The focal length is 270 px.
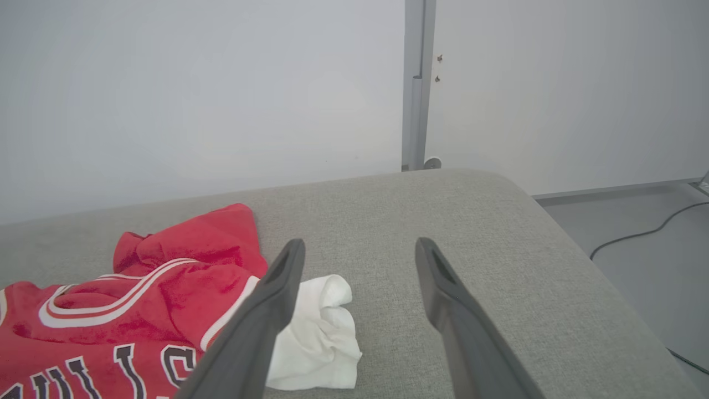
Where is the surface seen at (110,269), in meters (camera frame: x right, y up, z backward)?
(-0.291, -0.085, -0.317)

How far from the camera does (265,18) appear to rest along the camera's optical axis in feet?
1.400

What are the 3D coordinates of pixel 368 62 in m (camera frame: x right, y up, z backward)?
(0.027, 0.241, -0.483)

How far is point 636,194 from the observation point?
2.960 feet

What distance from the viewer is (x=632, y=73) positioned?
58.8 centimetres

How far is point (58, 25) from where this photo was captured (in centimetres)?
39.0

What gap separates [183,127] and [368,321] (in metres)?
0.494

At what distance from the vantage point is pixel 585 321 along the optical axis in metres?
0.234

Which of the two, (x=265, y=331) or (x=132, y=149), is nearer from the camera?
(x=265, y=331)

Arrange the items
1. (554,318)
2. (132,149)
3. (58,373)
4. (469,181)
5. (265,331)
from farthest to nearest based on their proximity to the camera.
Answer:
1. (132,149)
2. (469,181)
3. (554,318)
4. (58,373)
5. (265,331)

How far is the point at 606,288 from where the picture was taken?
10.26 inches

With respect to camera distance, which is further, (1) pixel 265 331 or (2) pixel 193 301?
(2) pixel 193 301

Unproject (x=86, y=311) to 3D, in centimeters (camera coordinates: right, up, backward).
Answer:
(-21.6, -9.1, -21.1)

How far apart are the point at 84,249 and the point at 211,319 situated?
30.0cm

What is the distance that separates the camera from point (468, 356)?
0.063 m

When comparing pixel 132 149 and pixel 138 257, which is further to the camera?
pixel 132 149

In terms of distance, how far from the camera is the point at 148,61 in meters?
0.440

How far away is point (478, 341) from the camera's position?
2.54 inches

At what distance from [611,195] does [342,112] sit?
964 mm

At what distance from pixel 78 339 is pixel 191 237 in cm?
11.1

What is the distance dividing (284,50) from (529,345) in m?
0.512

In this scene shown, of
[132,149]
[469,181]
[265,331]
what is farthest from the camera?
[132,149]

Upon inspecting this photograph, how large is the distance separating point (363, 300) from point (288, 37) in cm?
42.5
